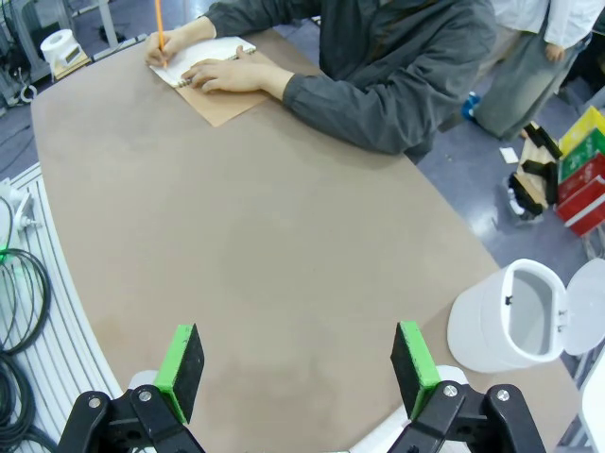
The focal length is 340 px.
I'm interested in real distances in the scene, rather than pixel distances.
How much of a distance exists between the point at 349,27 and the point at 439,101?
284 millimetres

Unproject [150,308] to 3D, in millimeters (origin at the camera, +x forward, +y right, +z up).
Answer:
(433, -208, -100)

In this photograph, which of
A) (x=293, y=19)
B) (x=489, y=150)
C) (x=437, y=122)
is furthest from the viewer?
(x=489, y=150)

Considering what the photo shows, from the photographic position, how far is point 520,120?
1.724 meters

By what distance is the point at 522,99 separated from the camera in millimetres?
1560

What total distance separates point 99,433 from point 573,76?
433.3 centimetres

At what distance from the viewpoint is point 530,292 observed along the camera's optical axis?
410mm

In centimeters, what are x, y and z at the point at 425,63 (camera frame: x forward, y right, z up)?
(50.4, 20.8, 29.0)

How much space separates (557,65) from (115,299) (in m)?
1.995

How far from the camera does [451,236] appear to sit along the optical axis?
540 mm

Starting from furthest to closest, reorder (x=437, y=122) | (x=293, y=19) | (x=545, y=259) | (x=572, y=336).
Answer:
(x=545, y=259), (x=293, y=19), (x=437, y=122), (x=572, y=336)

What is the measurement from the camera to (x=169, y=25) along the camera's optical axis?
6.724ft

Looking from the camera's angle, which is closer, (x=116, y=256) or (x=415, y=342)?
(x=415, y=342)

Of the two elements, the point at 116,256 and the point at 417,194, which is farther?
the point at 417,194

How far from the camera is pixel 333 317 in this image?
461mm

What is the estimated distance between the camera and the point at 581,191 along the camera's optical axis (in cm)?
154.0

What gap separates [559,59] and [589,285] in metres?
1.566

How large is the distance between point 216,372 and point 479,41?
659 mm

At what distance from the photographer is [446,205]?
56.6cm

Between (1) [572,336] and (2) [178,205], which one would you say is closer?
(1) [572,336]

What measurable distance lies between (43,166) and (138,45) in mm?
374

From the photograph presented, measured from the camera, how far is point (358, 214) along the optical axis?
53.4cm

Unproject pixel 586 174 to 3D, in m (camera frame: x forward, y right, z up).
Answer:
(1.561, 1.747, 0.376)
